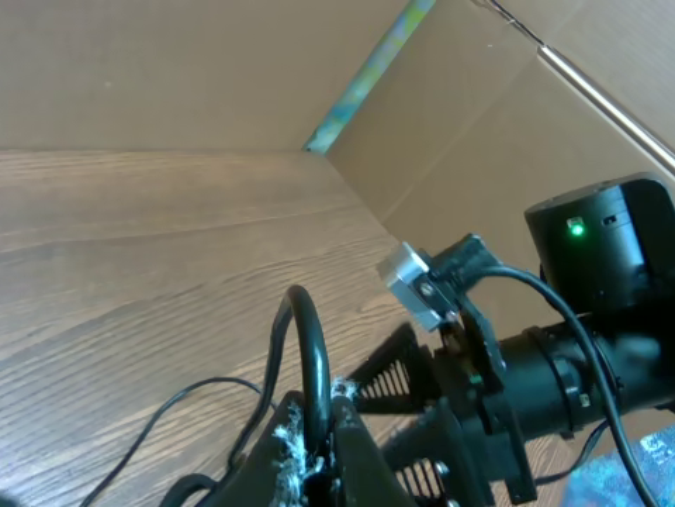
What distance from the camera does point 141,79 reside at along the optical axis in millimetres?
603

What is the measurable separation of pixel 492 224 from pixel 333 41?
0.440m

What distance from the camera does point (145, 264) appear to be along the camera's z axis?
56.1 cm

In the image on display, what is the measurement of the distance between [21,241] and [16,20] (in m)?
0.228

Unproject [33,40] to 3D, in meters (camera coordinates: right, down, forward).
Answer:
(-0.328, -0.229, 0.478)

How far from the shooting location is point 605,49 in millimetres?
723

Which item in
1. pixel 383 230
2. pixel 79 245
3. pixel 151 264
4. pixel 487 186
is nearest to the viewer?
pixel 79 245

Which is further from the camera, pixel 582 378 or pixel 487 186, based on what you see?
pixel 487 186

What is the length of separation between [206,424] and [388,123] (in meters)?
0.710

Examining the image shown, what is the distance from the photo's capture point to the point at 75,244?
1.714 ft

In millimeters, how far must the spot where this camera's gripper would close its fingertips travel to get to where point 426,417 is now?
140

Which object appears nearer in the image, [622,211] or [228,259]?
[622,211]

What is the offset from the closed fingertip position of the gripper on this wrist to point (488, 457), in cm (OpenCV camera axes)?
(7.6, 6.3, 12.4)

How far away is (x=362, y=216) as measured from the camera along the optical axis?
3.196 ft

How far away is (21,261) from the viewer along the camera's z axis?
1.541ft

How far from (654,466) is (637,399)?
73.6 cm

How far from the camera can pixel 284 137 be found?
93.3cm

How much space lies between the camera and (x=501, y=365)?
9.39 inches

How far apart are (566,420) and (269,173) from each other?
0.717 m

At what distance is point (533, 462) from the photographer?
2.491 feet

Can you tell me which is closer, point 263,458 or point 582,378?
point 263,458

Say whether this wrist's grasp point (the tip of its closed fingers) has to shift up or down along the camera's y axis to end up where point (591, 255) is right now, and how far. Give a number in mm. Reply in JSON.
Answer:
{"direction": "up", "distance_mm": 33}

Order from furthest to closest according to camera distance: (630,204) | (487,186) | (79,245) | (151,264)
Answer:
(487,186) > (151,264) > (79,245) > (630,204)

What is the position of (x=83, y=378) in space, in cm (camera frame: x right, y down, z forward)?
(-24.5, 12.0, 43.1)

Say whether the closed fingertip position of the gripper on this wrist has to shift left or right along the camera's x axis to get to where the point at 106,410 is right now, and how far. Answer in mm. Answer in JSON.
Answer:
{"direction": "left", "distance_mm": 216}

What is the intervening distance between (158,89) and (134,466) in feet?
1.593

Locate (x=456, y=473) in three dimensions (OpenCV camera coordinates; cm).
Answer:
(5.4, 10.1, 20.9)
